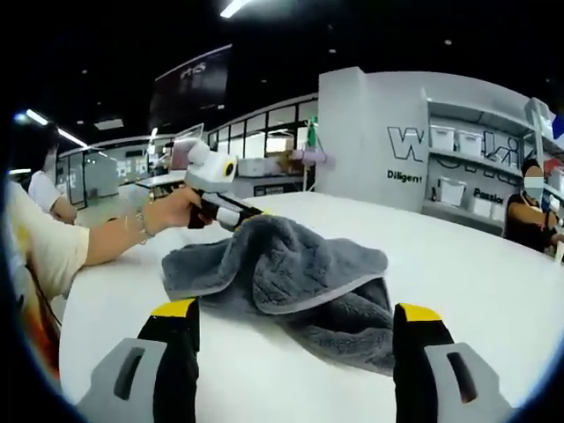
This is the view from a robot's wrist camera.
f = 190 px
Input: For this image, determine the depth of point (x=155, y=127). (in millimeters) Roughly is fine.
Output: Close to 764 mm.
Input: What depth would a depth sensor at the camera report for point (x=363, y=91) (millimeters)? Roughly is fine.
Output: That's 2130 mm.
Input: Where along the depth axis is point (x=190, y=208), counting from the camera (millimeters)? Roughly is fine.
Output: The camera is 281 mm from point (x=190, y=208).
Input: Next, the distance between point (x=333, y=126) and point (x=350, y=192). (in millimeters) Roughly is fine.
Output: Looks like 1063 mm.
